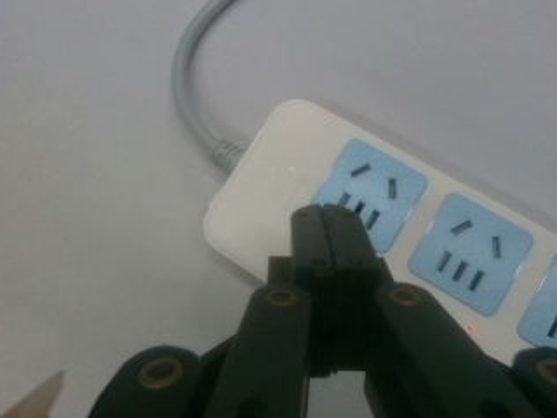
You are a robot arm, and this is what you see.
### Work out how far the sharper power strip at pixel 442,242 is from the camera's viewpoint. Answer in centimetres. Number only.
13.5

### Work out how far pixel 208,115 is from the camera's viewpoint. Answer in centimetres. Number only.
19.0

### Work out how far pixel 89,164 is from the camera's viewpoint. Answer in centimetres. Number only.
19.1

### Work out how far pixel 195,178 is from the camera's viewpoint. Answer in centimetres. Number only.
18.4

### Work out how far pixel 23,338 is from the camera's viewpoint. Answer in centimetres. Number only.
17.9

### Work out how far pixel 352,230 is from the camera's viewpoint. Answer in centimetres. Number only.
9.3

